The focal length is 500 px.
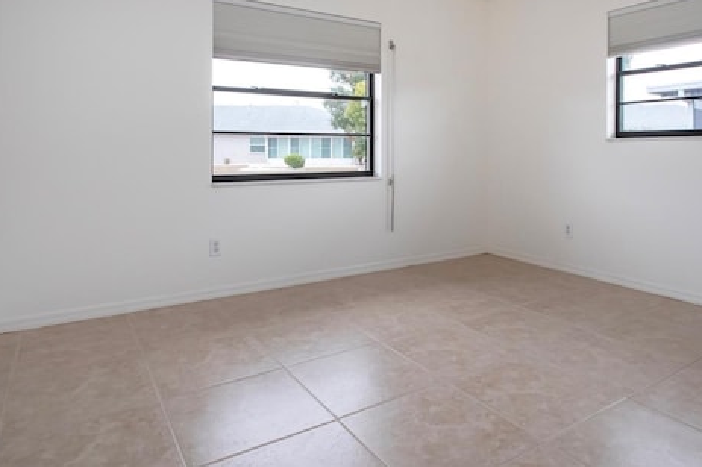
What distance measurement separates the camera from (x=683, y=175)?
11.4 ft

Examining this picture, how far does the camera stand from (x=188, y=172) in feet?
11.7

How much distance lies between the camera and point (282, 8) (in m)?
3.83

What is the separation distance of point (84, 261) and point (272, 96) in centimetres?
177

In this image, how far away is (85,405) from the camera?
220cm

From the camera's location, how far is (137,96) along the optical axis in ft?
11.0

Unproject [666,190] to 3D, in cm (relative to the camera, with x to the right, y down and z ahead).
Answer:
(234, -32, 360)

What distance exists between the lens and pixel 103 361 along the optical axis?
2.66 metres

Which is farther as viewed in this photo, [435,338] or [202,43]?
[202,43]

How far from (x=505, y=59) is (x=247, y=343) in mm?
3684

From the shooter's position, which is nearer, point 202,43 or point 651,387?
point 651,387

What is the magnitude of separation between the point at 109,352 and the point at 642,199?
3775 mm

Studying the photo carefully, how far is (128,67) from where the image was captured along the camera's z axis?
331 centimetres

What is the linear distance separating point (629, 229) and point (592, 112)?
1.02m

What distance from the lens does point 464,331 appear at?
3.00m

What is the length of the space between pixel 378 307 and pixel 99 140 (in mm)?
2112

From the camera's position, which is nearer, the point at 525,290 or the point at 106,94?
the point at 106,94

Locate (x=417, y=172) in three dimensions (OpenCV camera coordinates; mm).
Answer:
(632, -580, 4674)

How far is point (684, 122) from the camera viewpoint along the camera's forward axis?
351 centimetres

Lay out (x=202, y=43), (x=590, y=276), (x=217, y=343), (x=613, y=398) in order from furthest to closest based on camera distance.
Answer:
(x=590, y=276)
(x=202, y=43)
(x=217, y=343)
(x=613, y=398)

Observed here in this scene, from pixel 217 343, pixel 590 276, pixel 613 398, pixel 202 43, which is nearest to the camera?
pixel 613 398

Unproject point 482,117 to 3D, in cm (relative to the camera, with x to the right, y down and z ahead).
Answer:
(135, -119, 503)

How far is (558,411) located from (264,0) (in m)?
3.36
